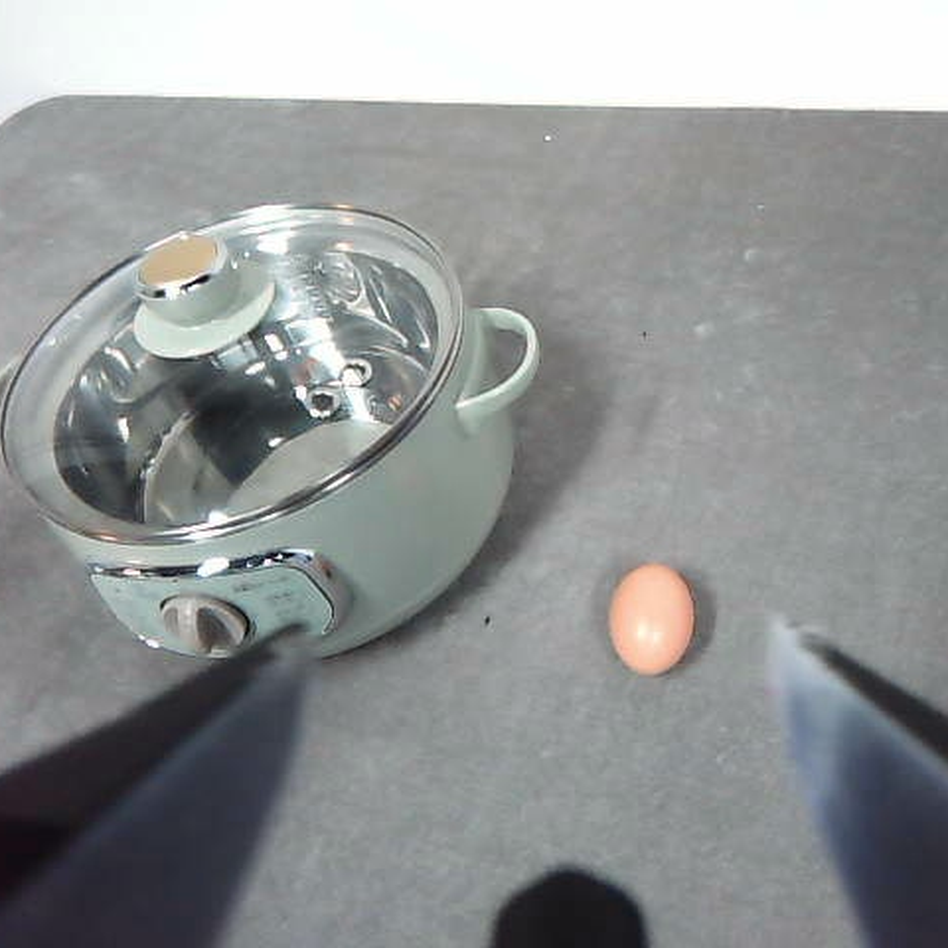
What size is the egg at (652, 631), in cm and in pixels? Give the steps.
Real span ≈ 5.6 cm
Edges: (652, 563), (652, 674)
Span in pixels = 674 − 563 = 111 px
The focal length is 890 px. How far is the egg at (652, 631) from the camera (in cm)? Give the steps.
Depth = focal length × real span ÷ span in pixels = 890 × 5.6 ÷ 111 = 44.9 cm
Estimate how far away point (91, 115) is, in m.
0.96
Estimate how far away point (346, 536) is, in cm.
41.1
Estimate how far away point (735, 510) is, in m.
0.51
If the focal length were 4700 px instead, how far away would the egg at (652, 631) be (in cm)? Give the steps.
Depth = focal length × real span ÷ span in pixels = 4700 × 5.6 ÷ 111 = 237.1 cm
